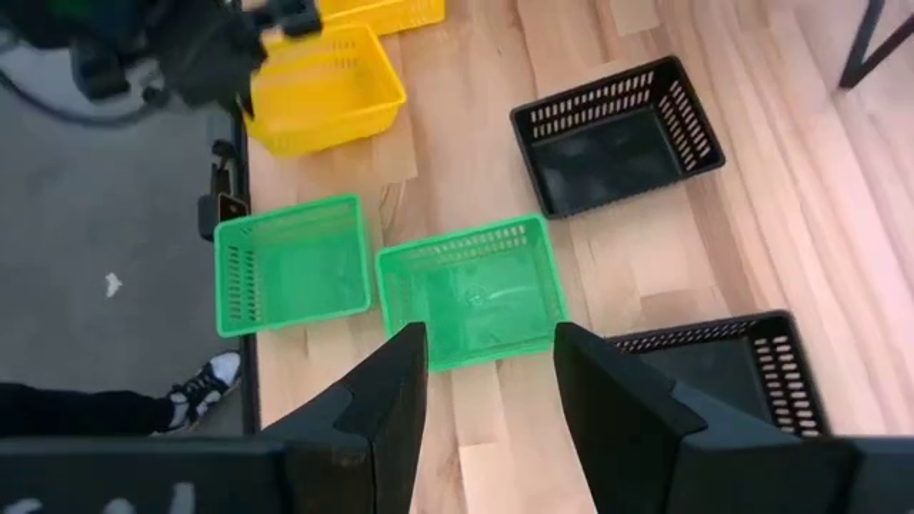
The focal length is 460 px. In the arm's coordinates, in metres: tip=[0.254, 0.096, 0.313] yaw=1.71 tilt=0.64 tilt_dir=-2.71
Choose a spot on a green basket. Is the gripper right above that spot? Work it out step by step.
Green basket: at (467, 280)
Where the gripper would land: (539, 369)
Error right in the picture: about -0.064 m
Error up in the picture: about 0.084 m
Picture right, in the arm's axes = (cos(yaw), sin(yaw)) = (cos(1.71), sin(1.71)) = (-0.139, 0.990)
Picture up, in the arm's axes = (-sin(yaw), cos(yaw)) = (-0.990, -0.139)
Move = error right * picture right + error up * picture up = -0.064 * (-0.139, 0.990) + 0.084 * (-0.990, -0.139) = (-0.074, -0.075) m
Target = tip + move = (0.254, 0.096) + (-0.074, -0.075) = (0.180, 0.021) m
Distance to move = sqrt((-0.074)^2 + (-0.075)^2) = 0.105 m
Lined up (within 0.02 m)? 0.105 >= 0.02, so no
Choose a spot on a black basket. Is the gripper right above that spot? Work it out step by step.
Black basket: at (617, 137)
Where the gripper would land: (539, 369)
Error right in the picture: about 0.086 m
Error up in the picture: about 0.221 m
Picture right, in the arm's axes = (cos(yaw), sin(yaw)) = (cos(1.71), sin(1.71)) = (-0.139, 0.990)
Picture up, in the arm's axes = (-sin(yaw), cos(yaw)) = (-0.990, -0.139)
Move = error right * picture right + error up * picture up = 0.086 * (-0.139, 0.990) + 0.221 * (-0.990, -0.139) = (-0.231, 0.054) m
Target = tip + move = (0.254, 0.096) + (-0.231, 0.054) = (0.023, 0.150) m
Distance to move = sqrt((-0.231)^2 + 0.054^2) = 0.237 m
Lined up (within 0.02 m)? 0.237 >= 0.02, so no
